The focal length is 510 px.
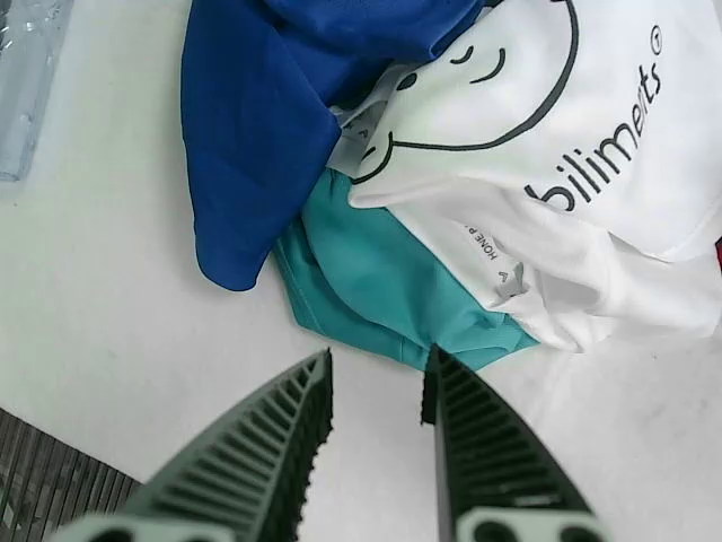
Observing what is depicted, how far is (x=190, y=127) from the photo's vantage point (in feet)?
0.83

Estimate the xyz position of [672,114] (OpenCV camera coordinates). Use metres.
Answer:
(0.133, -0.067, 0.219)

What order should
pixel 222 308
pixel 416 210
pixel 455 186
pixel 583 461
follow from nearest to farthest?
pixel 455 186, pixel 416 210, pixel 583 461, pixel 222 308

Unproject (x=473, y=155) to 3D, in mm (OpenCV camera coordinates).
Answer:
(40, -42, 184)

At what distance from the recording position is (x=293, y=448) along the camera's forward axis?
0.09m

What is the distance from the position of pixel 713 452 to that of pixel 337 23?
270 millimetres

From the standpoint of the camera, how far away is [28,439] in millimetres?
1255

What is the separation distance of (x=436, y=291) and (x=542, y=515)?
15.8 cm

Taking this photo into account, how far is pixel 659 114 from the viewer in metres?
0.21

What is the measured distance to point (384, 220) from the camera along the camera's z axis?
241 millimetres

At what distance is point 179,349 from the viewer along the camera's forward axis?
31.7 centimetres

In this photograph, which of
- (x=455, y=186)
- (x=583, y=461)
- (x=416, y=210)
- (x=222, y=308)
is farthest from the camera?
(x=222, y=308)

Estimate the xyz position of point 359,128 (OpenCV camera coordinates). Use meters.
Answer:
(-0.001, -0.068, 0.243)

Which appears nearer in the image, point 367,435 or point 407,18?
point 407,18

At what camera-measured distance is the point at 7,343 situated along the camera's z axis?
1.143ft

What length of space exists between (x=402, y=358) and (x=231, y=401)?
0.11 meters

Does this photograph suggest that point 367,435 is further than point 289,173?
Yes

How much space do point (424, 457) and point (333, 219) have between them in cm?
14.1

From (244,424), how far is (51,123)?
0.33 metres

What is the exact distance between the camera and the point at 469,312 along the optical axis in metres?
0.23

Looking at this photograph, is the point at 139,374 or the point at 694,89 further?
the point at 139,374

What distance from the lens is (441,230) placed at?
0.742 ft

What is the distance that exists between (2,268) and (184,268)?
0.456 ft
